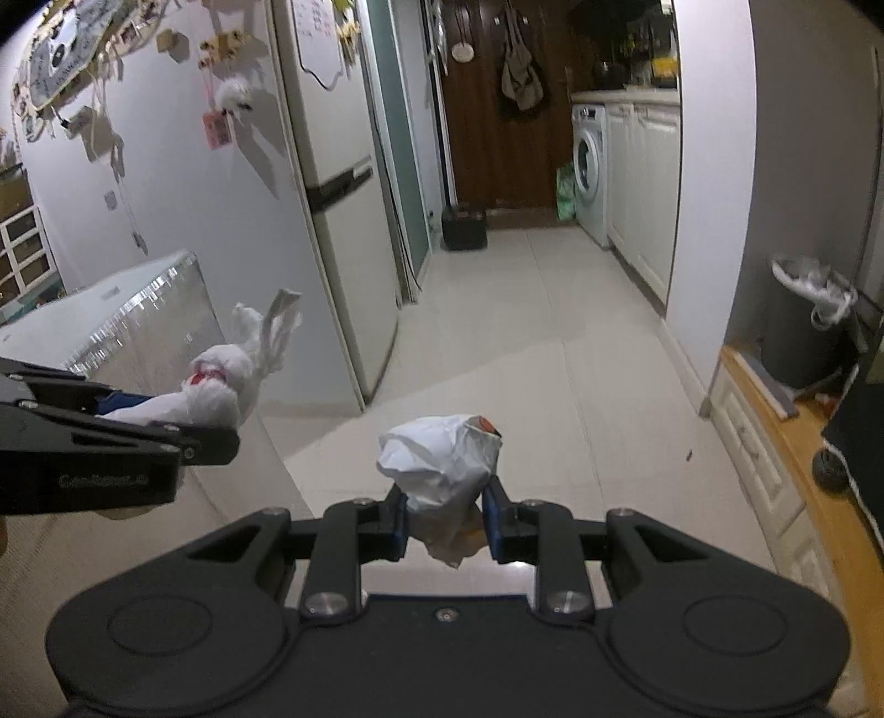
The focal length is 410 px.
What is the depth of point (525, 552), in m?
0.094
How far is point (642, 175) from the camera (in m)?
1.416
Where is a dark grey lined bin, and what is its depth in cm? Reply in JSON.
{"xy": [800, 326], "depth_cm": 68.1}
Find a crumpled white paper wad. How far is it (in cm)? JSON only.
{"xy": [442, 463], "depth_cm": 12.1}
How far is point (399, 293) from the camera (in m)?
1.762
